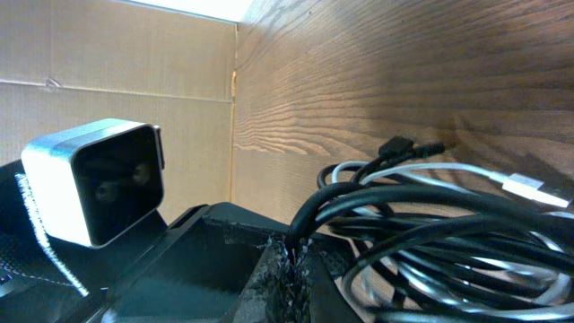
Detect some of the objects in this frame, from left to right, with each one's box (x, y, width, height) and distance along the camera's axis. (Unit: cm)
- cardboard box: [0, 0, 235, 222], 65.2 cm
- silver camera: [22, 118, 141, 130], 10.4 cm
- white cable: [361, 162, 148, 23], 16.9 cm
- white cable: [474, 231, 97, 74], 13.6 cm

